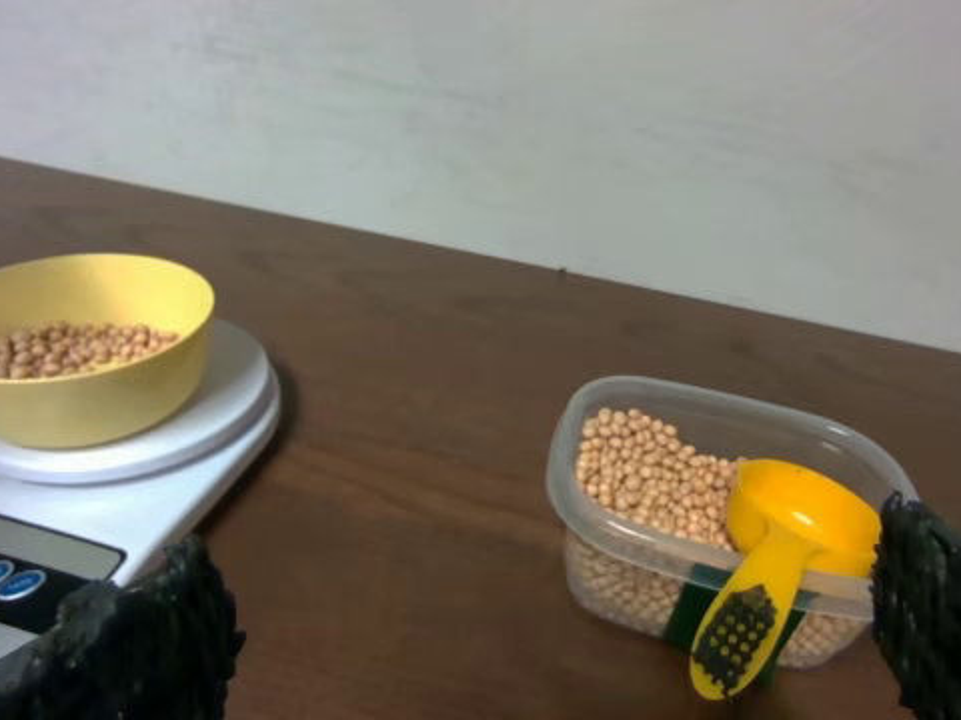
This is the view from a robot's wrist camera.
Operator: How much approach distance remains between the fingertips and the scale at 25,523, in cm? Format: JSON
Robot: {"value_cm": 13.9}
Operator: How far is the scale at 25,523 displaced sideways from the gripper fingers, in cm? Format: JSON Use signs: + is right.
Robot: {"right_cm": -20.8}
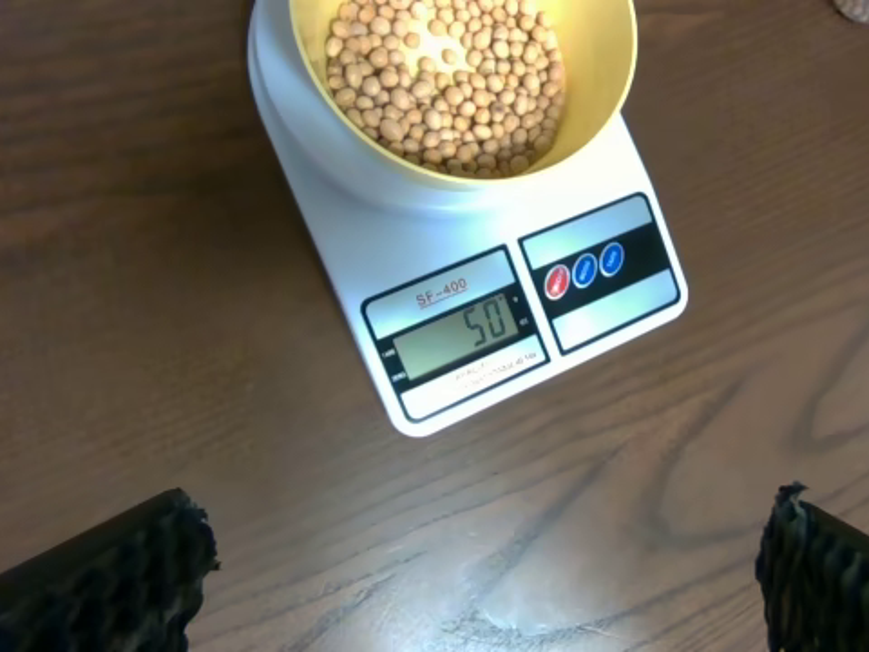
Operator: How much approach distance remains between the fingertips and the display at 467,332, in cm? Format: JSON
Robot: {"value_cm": 15.3}
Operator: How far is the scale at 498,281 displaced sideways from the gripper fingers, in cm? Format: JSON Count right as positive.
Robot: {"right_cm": 0.4}
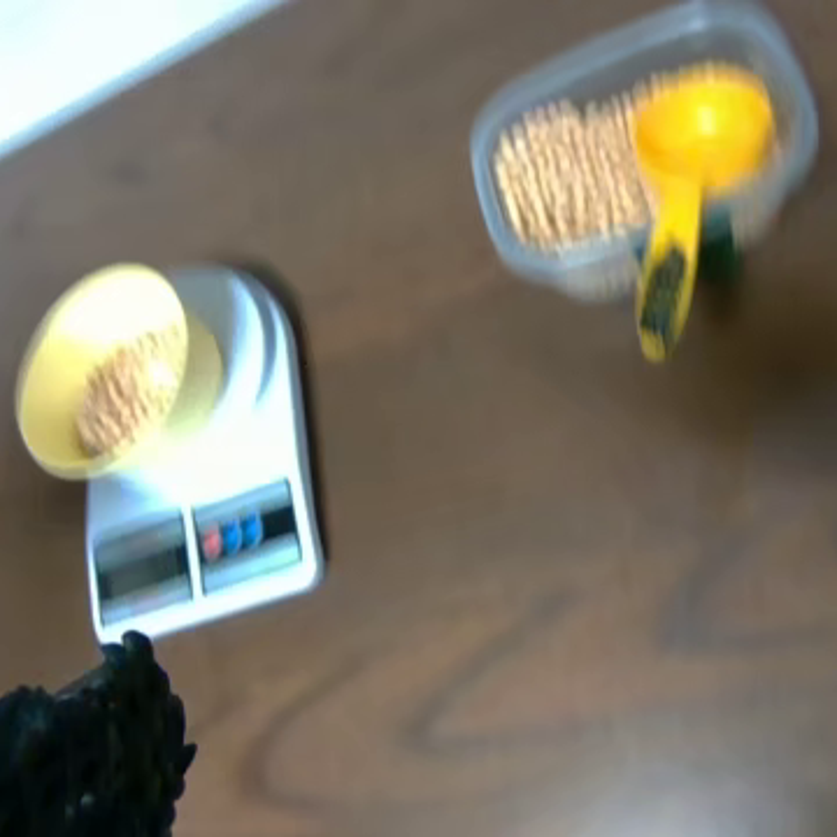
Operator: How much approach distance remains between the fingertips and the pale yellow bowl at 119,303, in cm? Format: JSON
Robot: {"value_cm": 35.8}
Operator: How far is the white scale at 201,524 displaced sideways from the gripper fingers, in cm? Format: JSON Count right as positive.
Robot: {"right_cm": -18.7}
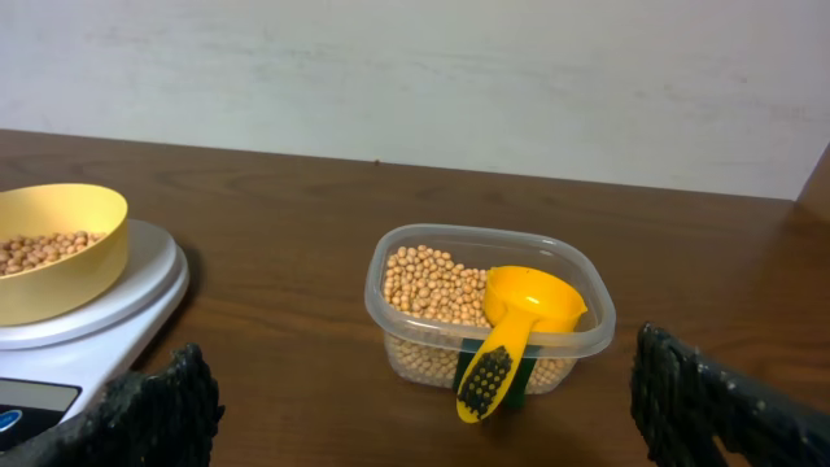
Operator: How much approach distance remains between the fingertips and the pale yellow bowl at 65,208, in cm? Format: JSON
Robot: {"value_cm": 22.4}
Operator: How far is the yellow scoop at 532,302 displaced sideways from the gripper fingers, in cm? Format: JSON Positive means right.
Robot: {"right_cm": 8.0}
